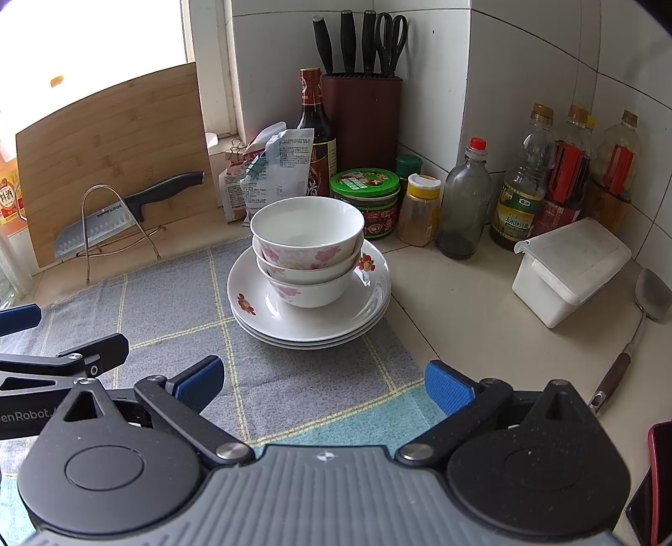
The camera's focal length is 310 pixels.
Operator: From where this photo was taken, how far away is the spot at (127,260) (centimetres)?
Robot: 45.2 centimetres
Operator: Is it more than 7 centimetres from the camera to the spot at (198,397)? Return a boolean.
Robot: True
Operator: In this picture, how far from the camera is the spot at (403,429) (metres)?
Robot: 0.253 metres
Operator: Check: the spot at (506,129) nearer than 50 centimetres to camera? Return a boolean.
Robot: True
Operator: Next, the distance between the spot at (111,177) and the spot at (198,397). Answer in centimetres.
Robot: 44.8 centimetres
